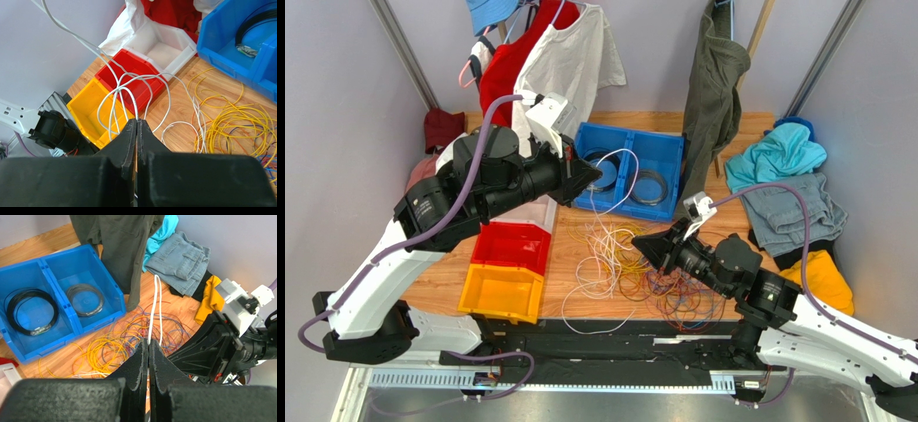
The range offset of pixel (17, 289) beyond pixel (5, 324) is 12 cm.
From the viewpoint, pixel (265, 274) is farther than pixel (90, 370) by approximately 11 cm.
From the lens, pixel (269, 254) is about 62 cm away.
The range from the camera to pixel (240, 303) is 24 cm.
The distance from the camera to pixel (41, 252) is 69 cm.
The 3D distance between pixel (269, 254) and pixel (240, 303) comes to 53 cm.
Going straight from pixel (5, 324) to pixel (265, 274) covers 81 cm.
